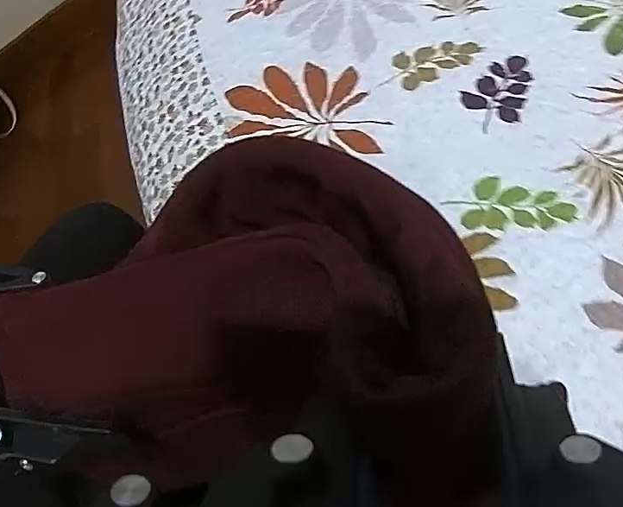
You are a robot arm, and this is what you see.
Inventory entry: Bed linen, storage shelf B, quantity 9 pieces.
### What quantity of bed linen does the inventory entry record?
9 pieces

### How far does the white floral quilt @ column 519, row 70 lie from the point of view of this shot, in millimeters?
491

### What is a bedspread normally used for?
It is normally used to cover a bed.

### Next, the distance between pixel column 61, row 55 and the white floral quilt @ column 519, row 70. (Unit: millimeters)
1642

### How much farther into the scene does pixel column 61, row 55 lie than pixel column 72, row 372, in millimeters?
1453

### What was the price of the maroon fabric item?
The photo cannot show that.

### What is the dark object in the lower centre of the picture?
A dark maroon piece of fabric

